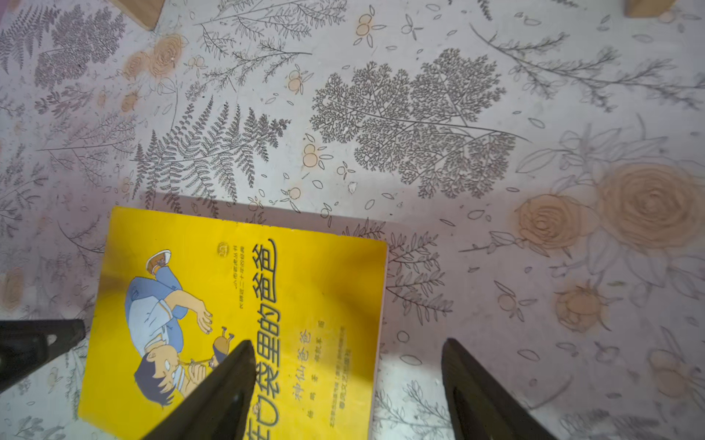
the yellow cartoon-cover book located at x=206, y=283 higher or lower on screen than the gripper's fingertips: Higher
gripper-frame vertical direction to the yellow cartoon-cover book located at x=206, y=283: Down
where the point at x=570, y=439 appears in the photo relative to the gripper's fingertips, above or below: Below
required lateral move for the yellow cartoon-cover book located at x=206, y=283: Left
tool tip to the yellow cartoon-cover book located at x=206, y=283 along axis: 6.5 centimeters
